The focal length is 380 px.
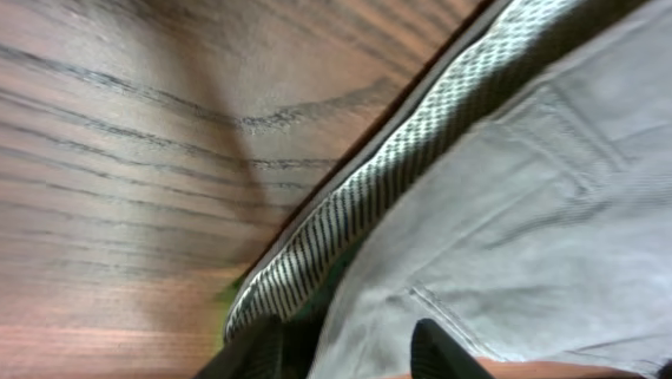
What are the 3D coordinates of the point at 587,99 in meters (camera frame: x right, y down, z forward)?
(0.054, -0.019, 0.080)

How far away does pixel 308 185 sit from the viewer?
0.093 m

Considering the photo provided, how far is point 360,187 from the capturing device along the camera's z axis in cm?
9.1

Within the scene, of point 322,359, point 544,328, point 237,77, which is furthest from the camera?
point 544,328

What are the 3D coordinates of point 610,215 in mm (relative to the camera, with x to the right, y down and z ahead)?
(86, 8, 116)

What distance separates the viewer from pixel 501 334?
0.167m

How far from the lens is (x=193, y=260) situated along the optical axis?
109 mm

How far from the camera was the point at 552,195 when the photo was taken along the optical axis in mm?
102

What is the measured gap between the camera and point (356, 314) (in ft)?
0.393

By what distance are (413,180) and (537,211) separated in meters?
0.042

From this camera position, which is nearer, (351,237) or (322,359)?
(351,237)

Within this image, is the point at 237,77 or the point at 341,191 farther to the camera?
the point at 341,191

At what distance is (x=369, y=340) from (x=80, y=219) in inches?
3.81

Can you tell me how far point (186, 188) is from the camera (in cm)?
8.7

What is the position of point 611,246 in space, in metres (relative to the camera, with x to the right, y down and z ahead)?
(0.098, 0.020, 0.132)

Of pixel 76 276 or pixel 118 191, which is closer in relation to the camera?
pixel 118 191

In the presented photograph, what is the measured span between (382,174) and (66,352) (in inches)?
5.25

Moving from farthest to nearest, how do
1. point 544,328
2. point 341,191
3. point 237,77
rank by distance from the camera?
point 544,328
point 341,191
point 237,77

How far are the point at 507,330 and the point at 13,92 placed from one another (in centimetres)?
18.1

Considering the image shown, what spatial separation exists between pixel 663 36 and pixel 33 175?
0.410ft

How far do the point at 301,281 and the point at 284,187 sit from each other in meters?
0.033

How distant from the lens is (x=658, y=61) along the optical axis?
0.246ft

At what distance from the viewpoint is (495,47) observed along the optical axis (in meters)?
0.070
